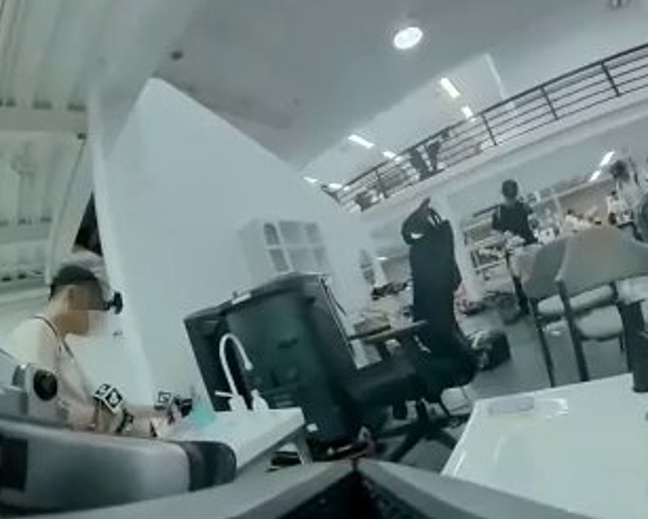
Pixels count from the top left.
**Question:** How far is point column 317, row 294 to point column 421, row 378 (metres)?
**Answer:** The 3D distance between point column 317, row 294 and point column 421, row 378 comes to 0.83 metres.

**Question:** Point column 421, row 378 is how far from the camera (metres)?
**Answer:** Relative to the camera, point column 421, row 378 sits at a depth of 1.08 metres.

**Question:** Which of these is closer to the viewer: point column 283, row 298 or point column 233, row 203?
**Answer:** Of point column 283, row 298 and point column 233, row 203, the lower depth value goes to point column 283, row 298.

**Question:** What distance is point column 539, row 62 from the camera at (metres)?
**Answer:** The camera sees point column 539, row 62 at a depth of 4.65 metres.

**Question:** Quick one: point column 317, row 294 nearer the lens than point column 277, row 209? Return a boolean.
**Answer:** True

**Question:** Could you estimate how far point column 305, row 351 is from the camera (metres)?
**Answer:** The distance between the lens and point column 305, row 351 is 1.55 metres.

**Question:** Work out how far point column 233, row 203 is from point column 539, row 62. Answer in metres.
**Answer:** The Euclidean distance from point column 233, row 203 to point column 539, row 62 measures 5.77 metres.

